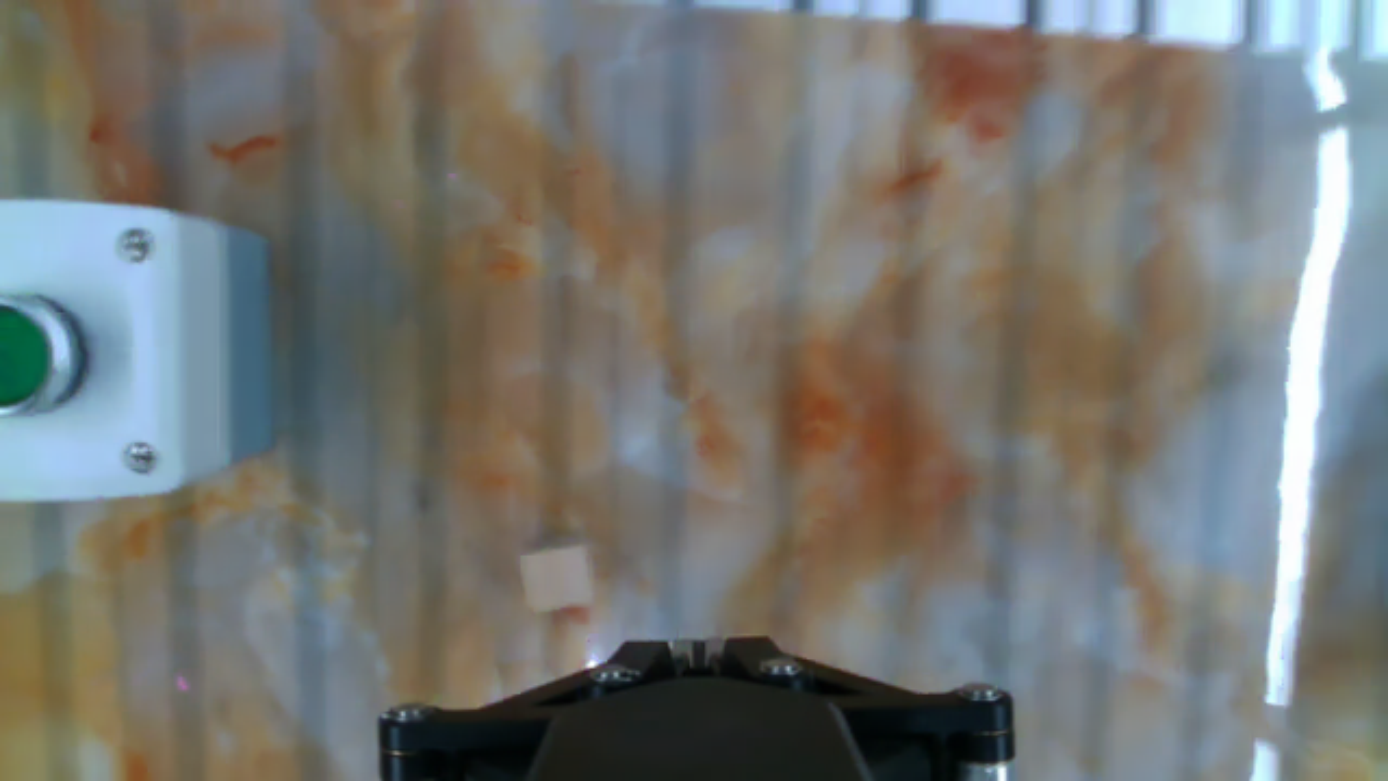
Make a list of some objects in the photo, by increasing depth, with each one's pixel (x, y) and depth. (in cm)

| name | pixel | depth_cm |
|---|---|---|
| white push button box | [135, 343] | 26.2 |
| small beige square block | [554, 580] | 35.8 |

